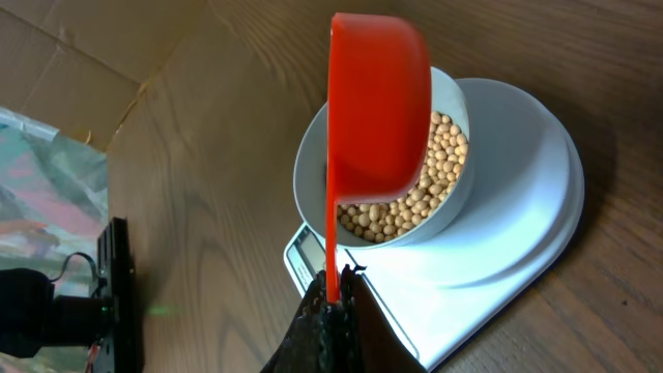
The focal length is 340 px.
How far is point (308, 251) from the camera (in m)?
0.292
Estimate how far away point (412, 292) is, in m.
0.217
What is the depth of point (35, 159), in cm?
84.5
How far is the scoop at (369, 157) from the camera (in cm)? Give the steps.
True span: about 2.7 cm
Opposite edges: (328, 157), (422, 159)
Apparent span = sqrt((422 - 328)^2 + (159 - 157)^2) = 94 px
Distance = focal length * true span / apparent span = 340 * 2.7 / 94 = 9.8 cm
